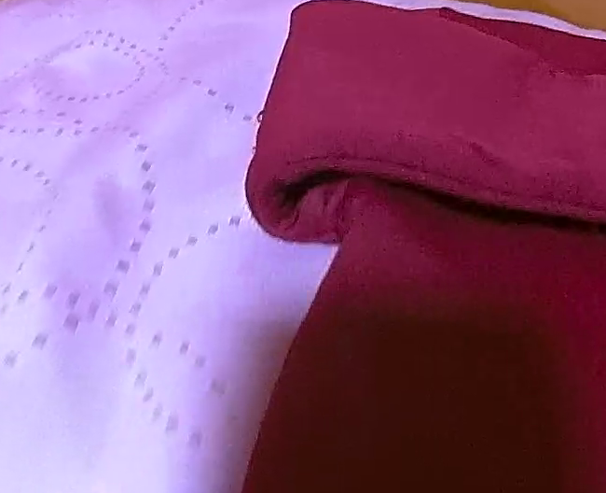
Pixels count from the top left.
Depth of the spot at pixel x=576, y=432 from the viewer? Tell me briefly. Somewhere near 0.126m.
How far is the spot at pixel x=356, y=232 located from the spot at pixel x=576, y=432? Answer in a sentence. My estimate is 0.088m.
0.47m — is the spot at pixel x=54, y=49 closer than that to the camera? Yes.
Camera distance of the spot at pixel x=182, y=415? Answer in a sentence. The depth is 0.134m.
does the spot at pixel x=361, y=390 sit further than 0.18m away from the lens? No.
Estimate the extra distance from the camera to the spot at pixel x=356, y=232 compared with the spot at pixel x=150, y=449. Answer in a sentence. Depth difference is 0.051m.
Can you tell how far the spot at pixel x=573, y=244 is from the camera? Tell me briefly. Depth: 0.179m.
